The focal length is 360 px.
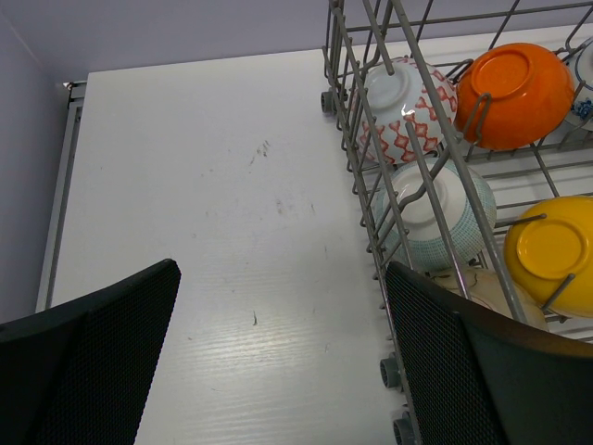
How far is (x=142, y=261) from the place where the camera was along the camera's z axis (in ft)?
1.34

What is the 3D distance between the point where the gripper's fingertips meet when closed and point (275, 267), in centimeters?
25.6

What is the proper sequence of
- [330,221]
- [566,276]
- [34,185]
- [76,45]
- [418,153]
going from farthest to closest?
[76,45]
[34,185]
[330,221]
[566,276]
[418,153]

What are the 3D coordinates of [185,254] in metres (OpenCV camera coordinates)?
(-0.124, 0.034, 0.412)

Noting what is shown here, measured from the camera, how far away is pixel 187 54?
52.5 cm

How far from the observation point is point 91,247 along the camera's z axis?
1.376 feet

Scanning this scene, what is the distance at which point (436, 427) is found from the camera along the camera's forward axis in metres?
0.10

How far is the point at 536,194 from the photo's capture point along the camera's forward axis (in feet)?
1.35

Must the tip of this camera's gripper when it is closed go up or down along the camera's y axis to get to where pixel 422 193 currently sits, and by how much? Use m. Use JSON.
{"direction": "up", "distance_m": 0.038}

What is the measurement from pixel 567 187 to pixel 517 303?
1.167 feet

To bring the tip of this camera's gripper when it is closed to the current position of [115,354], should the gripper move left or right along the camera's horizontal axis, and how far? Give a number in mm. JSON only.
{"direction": "left", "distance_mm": 43}

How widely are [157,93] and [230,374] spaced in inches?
15.33

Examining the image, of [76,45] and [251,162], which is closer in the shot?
[251,162]

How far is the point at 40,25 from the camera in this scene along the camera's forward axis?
0.46 m

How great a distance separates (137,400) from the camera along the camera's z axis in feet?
0.37

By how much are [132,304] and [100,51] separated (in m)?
0.53

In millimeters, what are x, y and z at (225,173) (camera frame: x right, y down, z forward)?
(-87, -64, 453)

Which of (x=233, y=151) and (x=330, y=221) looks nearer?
(x=330, y=221)

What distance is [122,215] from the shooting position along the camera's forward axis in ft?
1.43

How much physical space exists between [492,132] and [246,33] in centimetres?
35.0

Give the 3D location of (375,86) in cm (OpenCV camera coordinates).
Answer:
(7.9, -13.6, 35.6)

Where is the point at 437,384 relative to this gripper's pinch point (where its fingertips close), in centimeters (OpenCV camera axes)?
(4.4, 2.5, -5.3)

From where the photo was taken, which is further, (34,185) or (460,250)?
(34,185)

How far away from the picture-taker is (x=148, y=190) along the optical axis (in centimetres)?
44.7

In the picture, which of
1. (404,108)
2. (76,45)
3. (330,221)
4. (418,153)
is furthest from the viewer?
(76,45)

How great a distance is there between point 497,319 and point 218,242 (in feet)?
1.17
